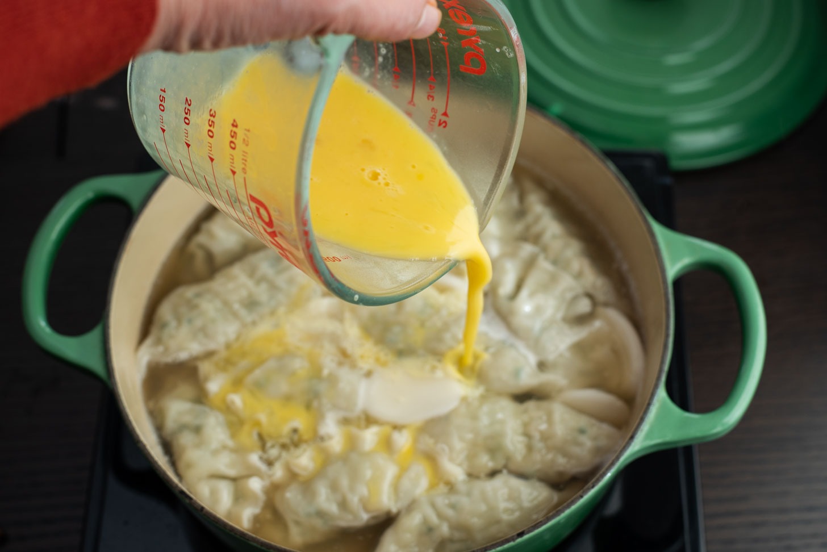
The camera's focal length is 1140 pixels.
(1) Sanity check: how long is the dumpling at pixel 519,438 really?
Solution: About 3.3 inches.
